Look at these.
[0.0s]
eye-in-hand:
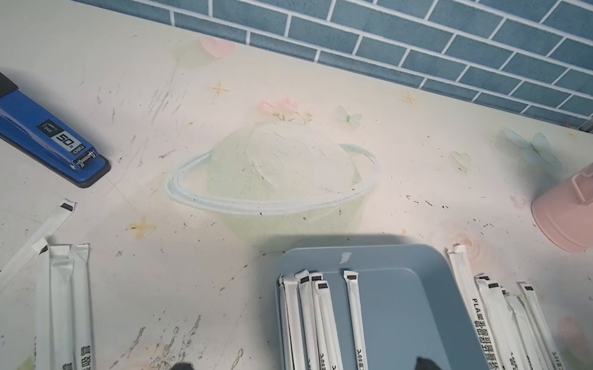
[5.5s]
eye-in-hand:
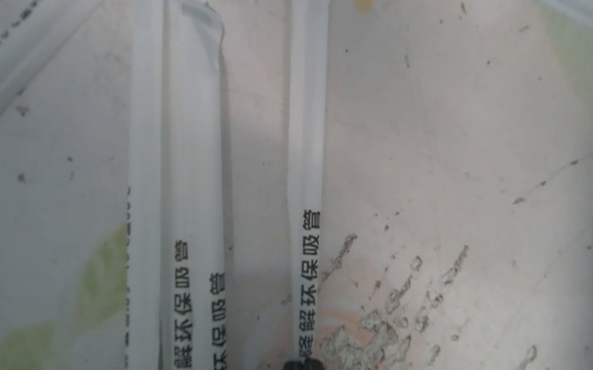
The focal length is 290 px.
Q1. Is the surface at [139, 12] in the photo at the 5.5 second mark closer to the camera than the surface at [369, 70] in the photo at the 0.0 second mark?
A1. Yes

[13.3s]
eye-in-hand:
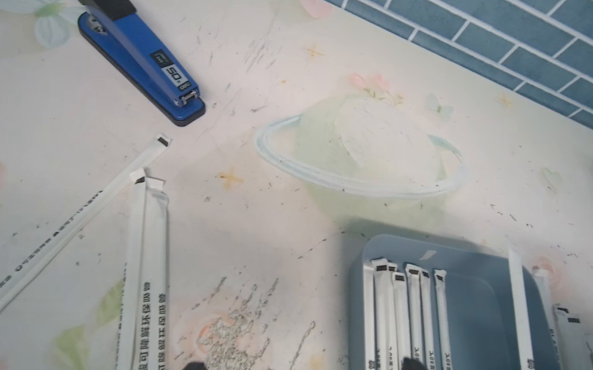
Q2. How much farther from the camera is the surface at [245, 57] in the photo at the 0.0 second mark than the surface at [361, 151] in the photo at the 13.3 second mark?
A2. 131 millimeters

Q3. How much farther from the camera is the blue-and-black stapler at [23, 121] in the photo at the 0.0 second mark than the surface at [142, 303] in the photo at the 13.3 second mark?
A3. 54 millimeters

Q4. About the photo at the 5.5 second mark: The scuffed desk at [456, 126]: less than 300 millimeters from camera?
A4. Yes

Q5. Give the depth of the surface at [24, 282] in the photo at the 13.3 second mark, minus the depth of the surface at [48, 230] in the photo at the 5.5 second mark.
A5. 114 millimeters

